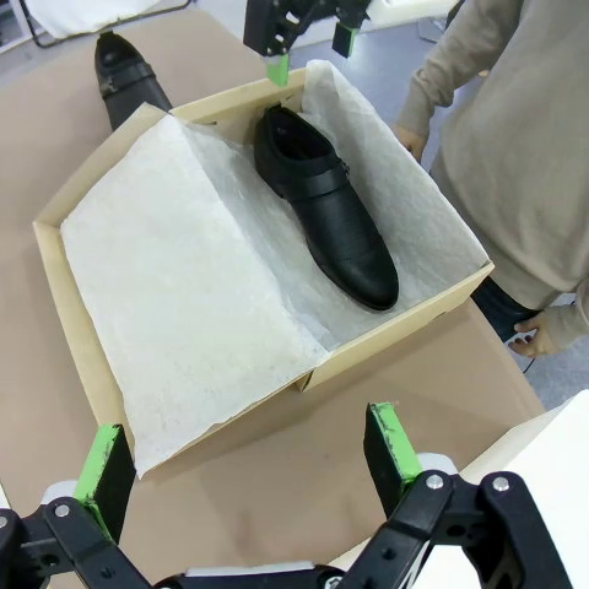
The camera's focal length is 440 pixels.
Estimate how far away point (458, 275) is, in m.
0.45
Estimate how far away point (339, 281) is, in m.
0.49
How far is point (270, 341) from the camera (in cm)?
37.2
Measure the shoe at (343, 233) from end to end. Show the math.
True size ≈ 27.2 cm
Endpoints: (265, 112), (390, 306)
Size in the image = √((390 - 265)² + (306 - 112)²) = 231 px
